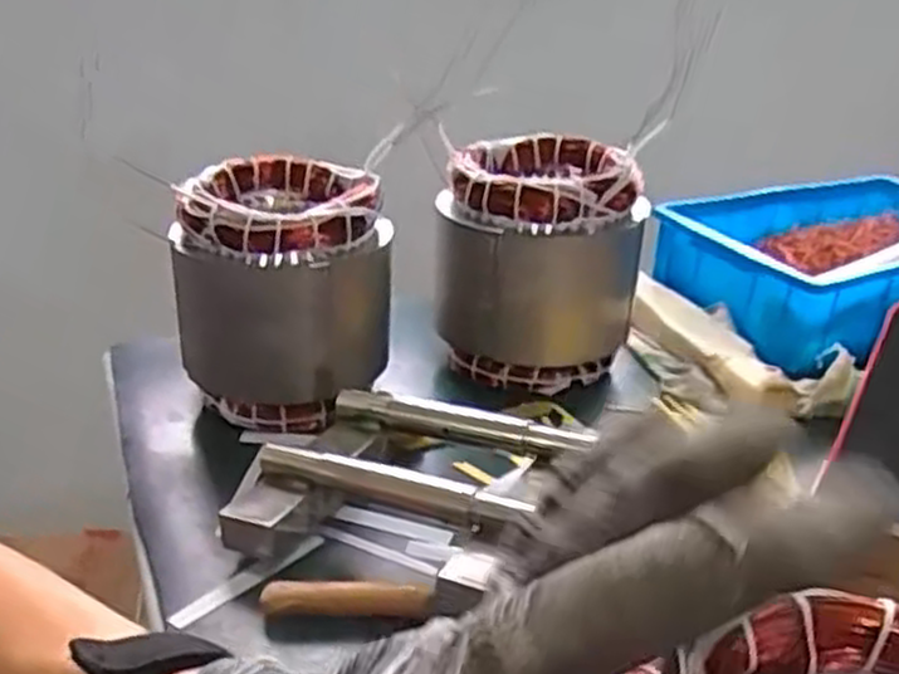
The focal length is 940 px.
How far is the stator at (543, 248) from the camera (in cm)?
74.3
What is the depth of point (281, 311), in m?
0.631
